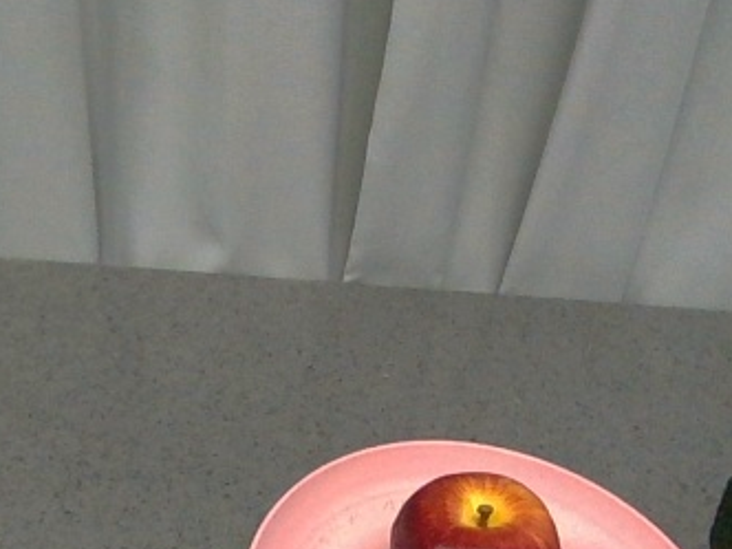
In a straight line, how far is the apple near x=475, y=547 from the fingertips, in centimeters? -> 29.6 cm
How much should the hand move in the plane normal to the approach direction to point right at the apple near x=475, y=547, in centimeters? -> right: 8.4 cm; down: 19.6 cm
